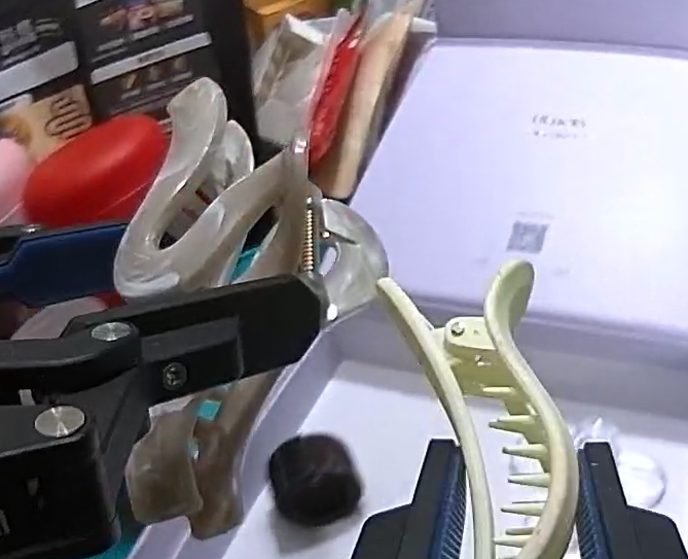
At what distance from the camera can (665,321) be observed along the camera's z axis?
0.27 metres

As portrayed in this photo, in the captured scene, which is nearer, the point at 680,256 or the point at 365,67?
the point at 680,256

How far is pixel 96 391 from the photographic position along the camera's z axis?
0.302 feet

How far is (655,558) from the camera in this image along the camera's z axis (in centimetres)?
7.7

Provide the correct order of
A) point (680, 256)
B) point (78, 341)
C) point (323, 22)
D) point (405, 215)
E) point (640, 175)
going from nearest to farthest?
point (78, 341) < point (680, 256) < point (640, 175) < point (405, 215) < point (323, 22)

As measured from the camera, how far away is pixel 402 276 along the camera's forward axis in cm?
33.7

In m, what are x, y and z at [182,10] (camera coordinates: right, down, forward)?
(-0.118, -0.176, 0.393)

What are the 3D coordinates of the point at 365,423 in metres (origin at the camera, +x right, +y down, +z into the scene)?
(0.010, 0.078, 0.342)

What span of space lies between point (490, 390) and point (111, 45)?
1.243ft

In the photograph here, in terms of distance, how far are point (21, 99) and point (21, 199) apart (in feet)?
0.27

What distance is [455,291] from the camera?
0.32 m

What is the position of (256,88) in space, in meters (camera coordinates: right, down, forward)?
(-0.071, -0.142, 0.462)

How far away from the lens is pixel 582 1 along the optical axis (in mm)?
376

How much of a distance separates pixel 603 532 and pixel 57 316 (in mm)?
248

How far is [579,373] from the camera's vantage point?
30.3cm

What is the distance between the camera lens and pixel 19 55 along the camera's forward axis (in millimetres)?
390

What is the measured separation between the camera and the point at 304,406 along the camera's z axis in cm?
35.2

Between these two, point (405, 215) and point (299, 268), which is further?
point (405, 215)

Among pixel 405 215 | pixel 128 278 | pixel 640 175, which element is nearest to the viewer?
pixel 128 278

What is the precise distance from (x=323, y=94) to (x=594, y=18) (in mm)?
196

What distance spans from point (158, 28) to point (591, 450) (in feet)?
1.29

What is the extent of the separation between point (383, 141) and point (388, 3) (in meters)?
0.22

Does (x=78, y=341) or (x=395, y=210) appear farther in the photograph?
(x=395, y=210)
